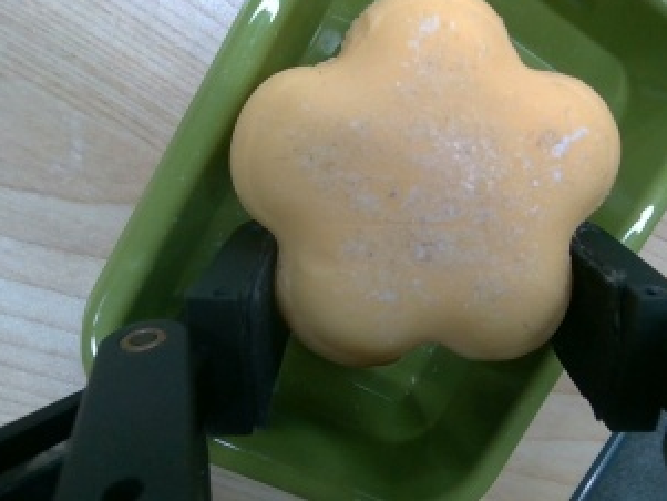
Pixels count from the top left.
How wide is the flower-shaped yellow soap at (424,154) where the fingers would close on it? 6.1 centimetres.
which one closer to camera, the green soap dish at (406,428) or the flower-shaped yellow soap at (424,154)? The flower-shaped yellow soap.
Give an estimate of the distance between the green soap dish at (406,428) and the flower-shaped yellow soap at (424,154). 8.4 centimetres.
